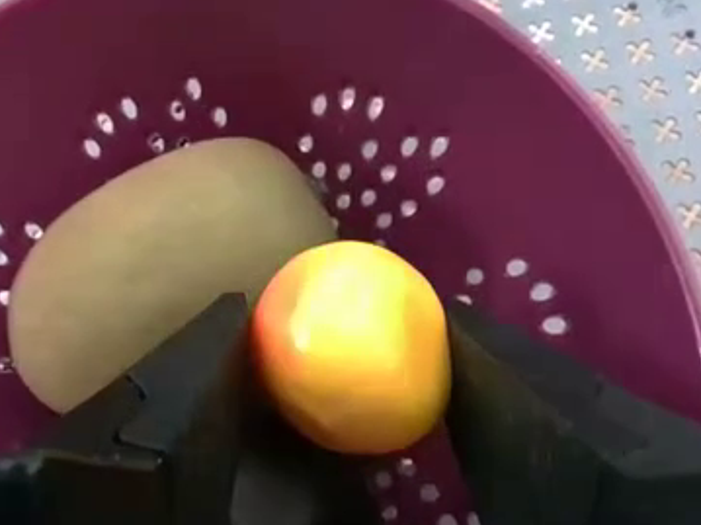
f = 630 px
Please work out how wide the small fruit at <350, 330> is. (in cm) A rough figure will do. Spell it out. -> Three centimetres.
The small fruit at <350, 330> or the colander at <299, 43>: which one is farther away from the camera? -> The colander.
